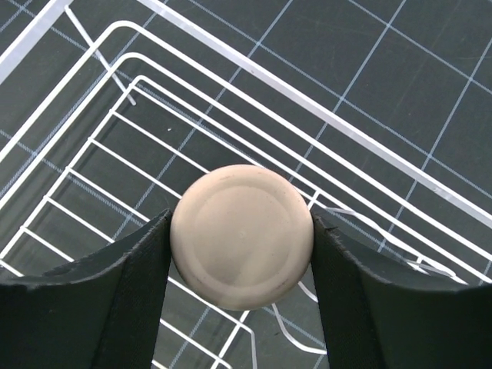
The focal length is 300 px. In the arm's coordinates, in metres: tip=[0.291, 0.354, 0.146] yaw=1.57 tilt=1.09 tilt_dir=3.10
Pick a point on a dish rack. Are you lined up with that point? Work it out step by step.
Dish rack: at (187, 111)
Going straight down, the gripper lands at: (241, 220)
Error right in the image ≈ -0.046 m
Error up in the image ≈ 0.116 m
Image right, in the arm's axes = (cos(yaw), sin(yaw)) = (cos(1.57), sin(1.57)) = (0.001, 1.000)
Image up, in the arm's axes = (-sin(yaw), cos(yaw)) = (-1.000, 0.001)
Move = error right · image right + error up · image up = -0.046 · (0.001, 1.000) + 0.116 · (-1.000, 0.001) = (-0.116, -0.046) m
New position = tip + move = (0.291, 0.354) + (-0.116, -0.046) = (0.175, 0.308) m
Length of the move = √((-0.116)² + (-0.046)²) = 0.125 m
Lined up (within 0.02 m)? 0.125 ≥ 0.02, so no
